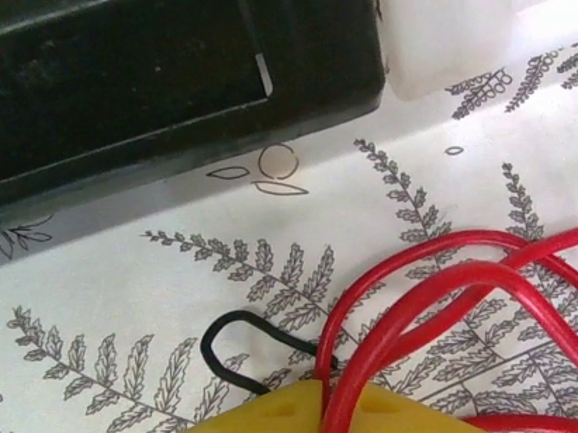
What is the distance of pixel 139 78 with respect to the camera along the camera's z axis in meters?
0.068

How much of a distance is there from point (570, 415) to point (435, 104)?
62 millimetres

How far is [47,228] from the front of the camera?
10.6 centimetres

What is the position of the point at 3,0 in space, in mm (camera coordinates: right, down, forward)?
(-33, -25, 64)

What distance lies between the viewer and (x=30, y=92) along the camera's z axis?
6.8cm

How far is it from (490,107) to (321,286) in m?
0.047

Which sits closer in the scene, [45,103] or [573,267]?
[45,103]

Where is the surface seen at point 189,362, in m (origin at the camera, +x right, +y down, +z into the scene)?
(-0.018, 0.026, 0.100)

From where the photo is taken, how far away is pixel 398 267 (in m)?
0.100

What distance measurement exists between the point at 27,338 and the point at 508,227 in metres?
0.091

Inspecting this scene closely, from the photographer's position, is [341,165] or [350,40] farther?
[341,165]

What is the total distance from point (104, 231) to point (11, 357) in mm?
28

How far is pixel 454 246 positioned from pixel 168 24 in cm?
6.3

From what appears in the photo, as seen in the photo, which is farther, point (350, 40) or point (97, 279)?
point (97, 279)

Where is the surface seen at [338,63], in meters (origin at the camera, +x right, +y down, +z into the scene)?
(0.006, -0.019, 0.069)

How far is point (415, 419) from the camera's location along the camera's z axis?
0.075m

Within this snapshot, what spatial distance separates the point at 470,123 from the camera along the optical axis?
103 mm

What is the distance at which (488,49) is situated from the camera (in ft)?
0.234

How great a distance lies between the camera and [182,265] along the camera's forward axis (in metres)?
0.103

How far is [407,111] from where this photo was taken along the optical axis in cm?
10.5
